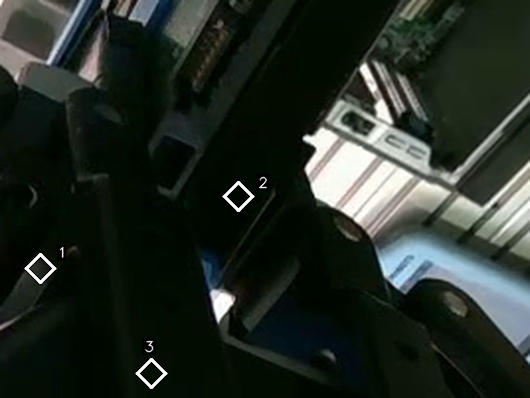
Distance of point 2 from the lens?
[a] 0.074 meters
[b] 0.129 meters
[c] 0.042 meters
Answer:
[b]
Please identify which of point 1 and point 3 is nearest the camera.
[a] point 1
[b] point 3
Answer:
[b]
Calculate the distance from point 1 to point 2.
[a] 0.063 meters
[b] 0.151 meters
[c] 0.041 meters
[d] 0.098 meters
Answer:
[c]
